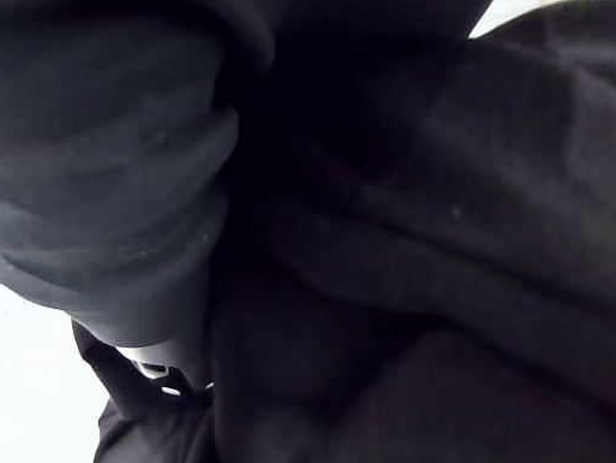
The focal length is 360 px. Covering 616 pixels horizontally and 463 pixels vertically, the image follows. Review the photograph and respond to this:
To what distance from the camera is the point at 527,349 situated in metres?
0.068

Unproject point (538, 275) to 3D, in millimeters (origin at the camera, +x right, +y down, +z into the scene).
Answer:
(42, 8, 69)

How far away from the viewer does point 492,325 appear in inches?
2.73

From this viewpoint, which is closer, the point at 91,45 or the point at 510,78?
the point at 91,45

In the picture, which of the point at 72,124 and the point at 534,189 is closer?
the point at 72,124

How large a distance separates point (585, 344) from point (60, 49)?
0.089 meters

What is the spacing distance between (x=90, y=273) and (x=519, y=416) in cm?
7.6

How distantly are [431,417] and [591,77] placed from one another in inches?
2.85

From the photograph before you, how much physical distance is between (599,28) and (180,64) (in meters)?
0.096

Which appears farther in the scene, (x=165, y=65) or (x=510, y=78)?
(x=510, y=78)

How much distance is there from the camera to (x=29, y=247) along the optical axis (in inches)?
2.05

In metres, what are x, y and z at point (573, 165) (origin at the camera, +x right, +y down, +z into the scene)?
(0.049, -0.012, 0.072)

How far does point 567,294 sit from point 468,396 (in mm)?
26

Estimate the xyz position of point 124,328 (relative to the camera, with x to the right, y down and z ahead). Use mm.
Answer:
(-35, 19, 66)

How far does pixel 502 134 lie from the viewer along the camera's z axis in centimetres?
7.4

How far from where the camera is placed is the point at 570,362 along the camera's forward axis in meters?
0.066

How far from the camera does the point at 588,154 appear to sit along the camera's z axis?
0.072m

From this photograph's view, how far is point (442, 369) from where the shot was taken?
67 millimetres

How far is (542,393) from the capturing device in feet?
0.215

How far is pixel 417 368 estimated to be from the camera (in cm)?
6.7
